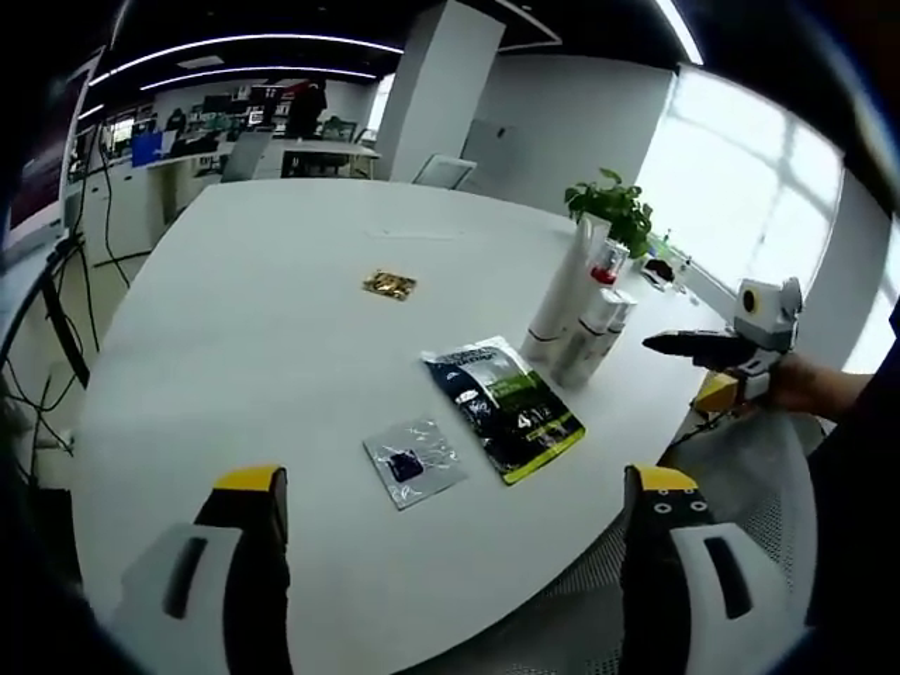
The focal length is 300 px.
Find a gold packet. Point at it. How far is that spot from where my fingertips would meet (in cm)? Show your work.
Where the fingertips would meet: at (451, 450), depth ≈ 12.4 cm
Gold packet: at (388, 284), depth ≈ 41.0 cm
Forward = object depth - fingertip depth = 41.0 - 12.4 = 28.6 cm
Right of the fingertips ≈ -9.4 cm
Down from the fingertips ≈ -12.4 cm
Total distance = √(forward² + right² + down²) = √(28.6² + (-9.4)² + (-12.4)²) = 32.6 cm
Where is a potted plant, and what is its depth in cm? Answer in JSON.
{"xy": [616, 204], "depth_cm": 88.2}
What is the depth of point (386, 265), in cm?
45.8
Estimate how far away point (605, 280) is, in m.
0.32
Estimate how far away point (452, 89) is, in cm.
216.9
